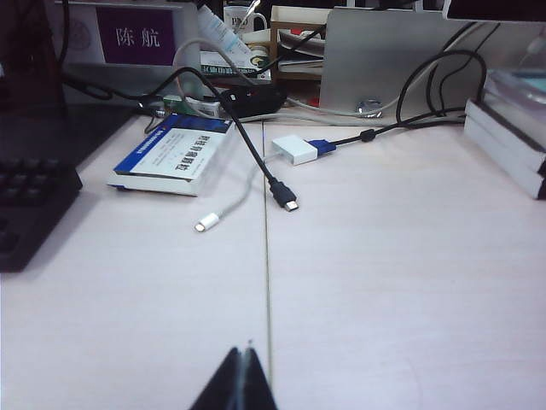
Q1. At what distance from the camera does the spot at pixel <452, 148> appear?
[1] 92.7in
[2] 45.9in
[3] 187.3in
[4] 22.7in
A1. 4

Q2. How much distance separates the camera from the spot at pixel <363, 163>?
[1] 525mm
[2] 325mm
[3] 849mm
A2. 1

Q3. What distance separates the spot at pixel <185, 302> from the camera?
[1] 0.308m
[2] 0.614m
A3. 1

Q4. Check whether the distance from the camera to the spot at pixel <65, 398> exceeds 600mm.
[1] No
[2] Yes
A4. 1

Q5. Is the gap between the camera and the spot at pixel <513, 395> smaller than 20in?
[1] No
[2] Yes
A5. 2

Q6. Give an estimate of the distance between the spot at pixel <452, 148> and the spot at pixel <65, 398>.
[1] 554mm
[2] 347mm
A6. 1

